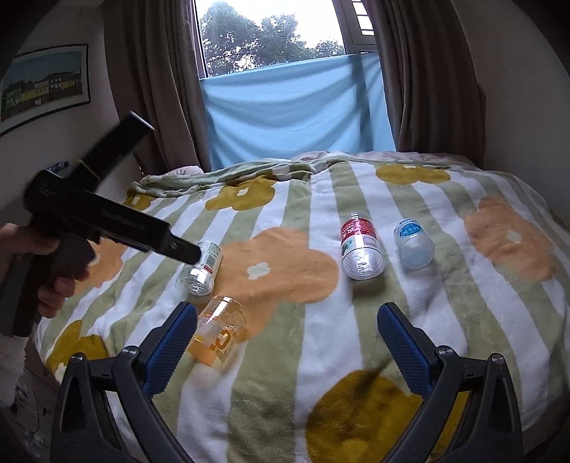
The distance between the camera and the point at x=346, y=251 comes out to 31 centimeters.
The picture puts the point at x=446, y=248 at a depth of 31 centimeters.
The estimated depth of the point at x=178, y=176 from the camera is 87 centimeters.
